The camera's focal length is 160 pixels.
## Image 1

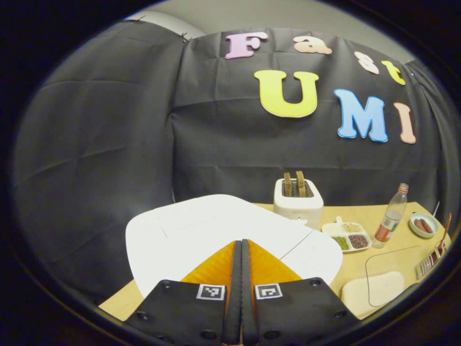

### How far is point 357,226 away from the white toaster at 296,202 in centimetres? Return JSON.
{"result_cm": 31.0}

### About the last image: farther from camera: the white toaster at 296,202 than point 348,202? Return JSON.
{"result": false}

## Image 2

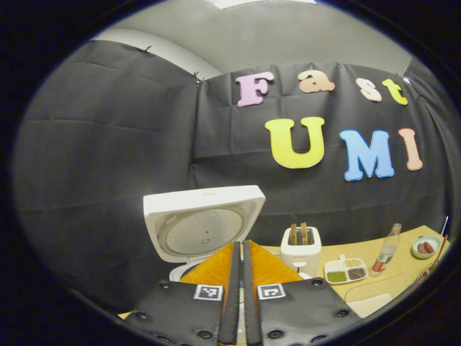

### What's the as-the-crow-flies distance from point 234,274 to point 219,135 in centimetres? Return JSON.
{"result_cm": 98.6}

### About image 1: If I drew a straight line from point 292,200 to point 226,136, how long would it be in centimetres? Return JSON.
{"result_cm": 52.7}

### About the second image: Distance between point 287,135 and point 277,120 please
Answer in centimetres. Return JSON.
{"result_cm": 12.7}

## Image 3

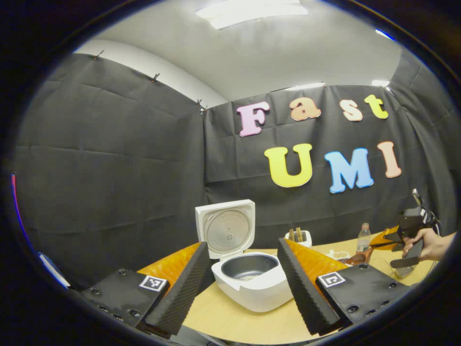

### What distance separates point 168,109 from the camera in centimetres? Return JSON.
{"result_cm": 108.1}

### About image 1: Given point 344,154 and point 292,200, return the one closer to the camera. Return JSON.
{"result": "point 292,200"}

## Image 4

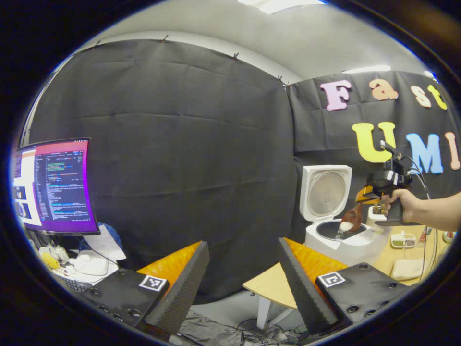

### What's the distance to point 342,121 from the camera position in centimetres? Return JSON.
{"result_cm": 89.3}

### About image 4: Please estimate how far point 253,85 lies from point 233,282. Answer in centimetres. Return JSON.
{"result_cm": 174.0}

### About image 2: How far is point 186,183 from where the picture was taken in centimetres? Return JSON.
{"result_cm": 101.4}

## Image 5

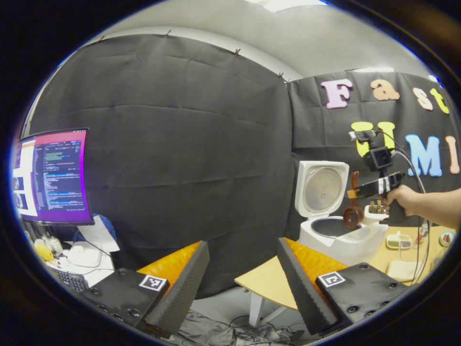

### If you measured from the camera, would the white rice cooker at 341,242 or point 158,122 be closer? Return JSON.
{"result": "white rice cooker at 341,242"}

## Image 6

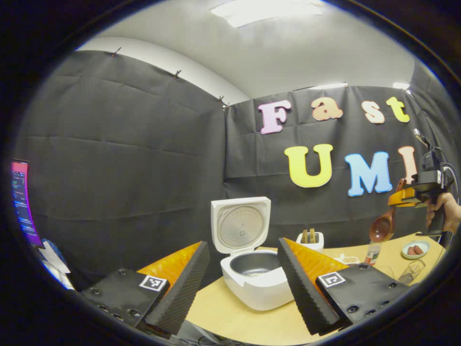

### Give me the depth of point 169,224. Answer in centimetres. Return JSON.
{"result_cm": 82.5}

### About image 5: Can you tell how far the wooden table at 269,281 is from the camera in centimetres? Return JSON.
{"result_cm": 39.5}

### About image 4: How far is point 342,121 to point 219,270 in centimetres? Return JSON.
{"result_cm": 151.9}

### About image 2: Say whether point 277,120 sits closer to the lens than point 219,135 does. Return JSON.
{"result": true}

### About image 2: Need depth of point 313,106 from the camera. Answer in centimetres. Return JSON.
{"result_cm": 73.3}

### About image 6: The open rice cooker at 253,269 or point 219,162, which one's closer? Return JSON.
{"result": "open rice cooker at 253,269"}

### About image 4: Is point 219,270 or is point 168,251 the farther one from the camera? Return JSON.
{"result": "point 219,270"}

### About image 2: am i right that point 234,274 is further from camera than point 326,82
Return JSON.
{"result": false}

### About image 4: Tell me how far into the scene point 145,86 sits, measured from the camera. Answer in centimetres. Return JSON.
{"result_cm": 52.9}

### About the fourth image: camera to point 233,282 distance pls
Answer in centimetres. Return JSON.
{"result_cm": 87.0}

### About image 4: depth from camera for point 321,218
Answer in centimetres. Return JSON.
{"result_cm": 56.3}

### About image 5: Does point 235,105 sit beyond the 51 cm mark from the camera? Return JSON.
{"result": true}

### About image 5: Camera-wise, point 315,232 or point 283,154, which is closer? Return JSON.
{"result": "point 315,232"}

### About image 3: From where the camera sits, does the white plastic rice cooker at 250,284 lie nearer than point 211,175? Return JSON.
{"result": true}

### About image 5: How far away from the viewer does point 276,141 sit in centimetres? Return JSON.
{"result_cm": 113.4}

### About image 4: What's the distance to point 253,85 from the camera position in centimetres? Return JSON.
{"result_cm": 102.9}

